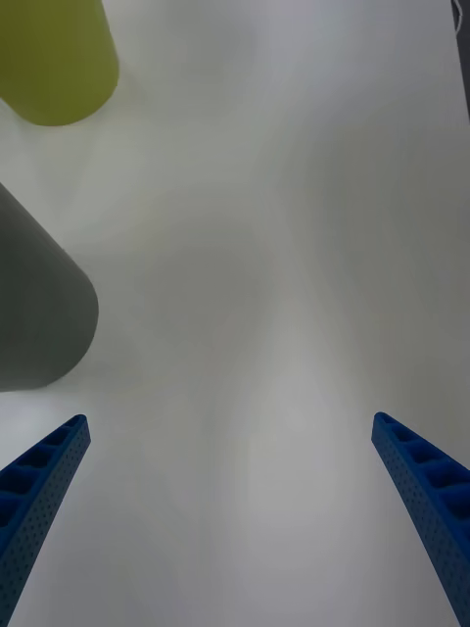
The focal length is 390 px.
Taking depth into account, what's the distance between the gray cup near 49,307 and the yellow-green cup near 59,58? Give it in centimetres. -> 28.7 cm
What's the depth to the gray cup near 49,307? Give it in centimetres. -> 32.1 cm
